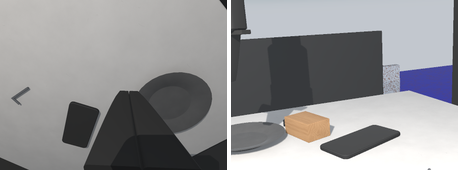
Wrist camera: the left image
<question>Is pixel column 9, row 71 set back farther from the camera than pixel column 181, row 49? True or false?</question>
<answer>True</answer>
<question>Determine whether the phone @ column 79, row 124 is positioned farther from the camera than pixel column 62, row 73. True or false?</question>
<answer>True</answer>
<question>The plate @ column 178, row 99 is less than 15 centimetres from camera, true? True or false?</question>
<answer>False</answer>
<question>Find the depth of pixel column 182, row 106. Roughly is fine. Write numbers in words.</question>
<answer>Twenty-nine centimetres</answer>
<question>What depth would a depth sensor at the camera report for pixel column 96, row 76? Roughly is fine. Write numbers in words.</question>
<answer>Twenty-seven centimetres</answer>
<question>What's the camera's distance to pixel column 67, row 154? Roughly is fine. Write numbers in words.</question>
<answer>Forty-one centimetres</answer>
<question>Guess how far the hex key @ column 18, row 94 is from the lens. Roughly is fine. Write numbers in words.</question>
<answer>Thirty centimetres</answer>
